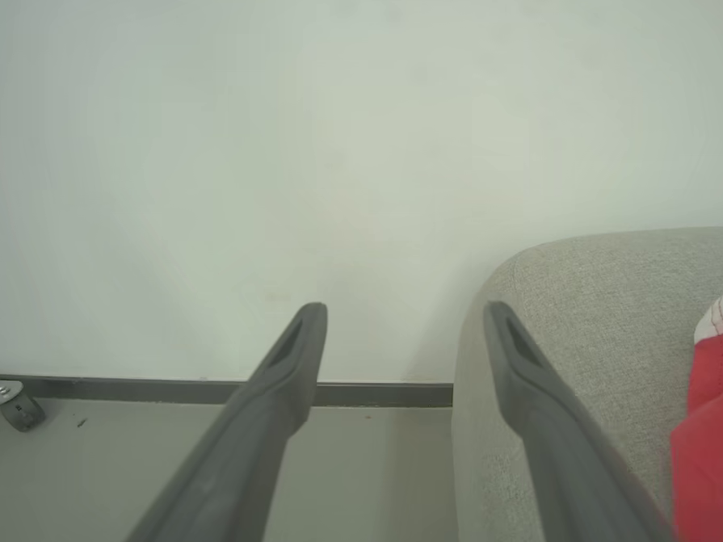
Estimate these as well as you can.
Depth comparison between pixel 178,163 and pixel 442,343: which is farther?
Pixel 442,343.

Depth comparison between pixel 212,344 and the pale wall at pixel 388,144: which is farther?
Pixel 212,344.

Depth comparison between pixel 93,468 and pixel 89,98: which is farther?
Pixel 93,468.

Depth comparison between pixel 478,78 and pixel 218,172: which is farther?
Pixel 218,172.

